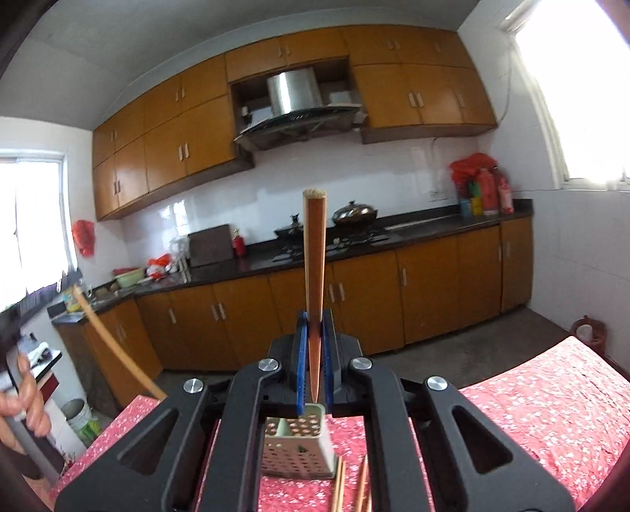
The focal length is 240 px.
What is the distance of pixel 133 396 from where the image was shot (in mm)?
1148

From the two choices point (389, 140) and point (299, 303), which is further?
point (389, 140)

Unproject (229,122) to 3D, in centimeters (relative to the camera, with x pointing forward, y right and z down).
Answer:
(142.3, -58.6, -92.1)

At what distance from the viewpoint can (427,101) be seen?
1328mm

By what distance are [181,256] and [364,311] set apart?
156.3 cm

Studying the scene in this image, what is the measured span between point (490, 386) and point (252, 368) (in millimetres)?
525

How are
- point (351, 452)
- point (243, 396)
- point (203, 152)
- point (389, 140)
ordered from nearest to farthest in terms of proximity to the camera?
1. point (243, 396)
2. point (351, 452)
3. point (203, 152)
4. point (389, 140)

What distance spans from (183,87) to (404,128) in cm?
172.7

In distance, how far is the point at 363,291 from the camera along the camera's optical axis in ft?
4.55

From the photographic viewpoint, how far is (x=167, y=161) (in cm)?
149.1

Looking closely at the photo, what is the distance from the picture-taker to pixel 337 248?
1.43 meters

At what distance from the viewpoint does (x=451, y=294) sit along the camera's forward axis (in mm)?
1368

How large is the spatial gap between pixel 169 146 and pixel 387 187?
1.73 m

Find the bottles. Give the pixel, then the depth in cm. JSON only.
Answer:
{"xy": [488, 191], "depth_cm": 140.1}

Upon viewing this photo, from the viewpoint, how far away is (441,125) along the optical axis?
137.3 centimetres

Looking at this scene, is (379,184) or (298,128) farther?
(379,184)

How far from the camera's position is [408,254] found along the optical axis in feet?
4.38

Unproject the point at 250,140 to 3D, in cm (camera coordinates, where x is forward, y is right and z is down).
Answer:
(149.0, -43.5, -78.9)
